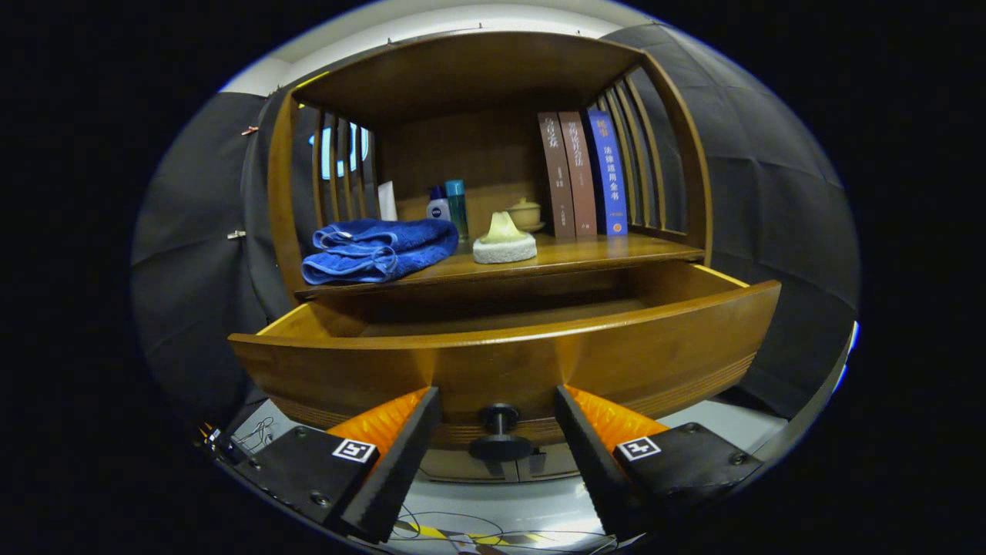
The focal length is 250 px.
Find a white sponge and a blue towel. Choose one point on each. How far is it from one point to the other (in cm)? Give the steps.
White sponge: at (491, 253), depth ≈ 26.8 cm
Blue towel: at (374, 251), depth ≈ 25.3 cm
Gap in the image plane ≈ 12.9 cm
Depth gap = 26.8 − 25.3 = 1.5 cm
Straight-line distance = √(gap in the image plane² + depth gap²) = √(12.9² + 1.5²) = 13.0 cm
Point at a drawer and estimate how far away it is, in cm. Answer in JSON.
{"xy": [642, 334], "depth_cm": 12.9}
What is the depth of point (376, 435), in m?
0.081
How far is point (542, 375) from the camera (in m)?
0.136
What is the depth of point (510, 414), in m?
0.138
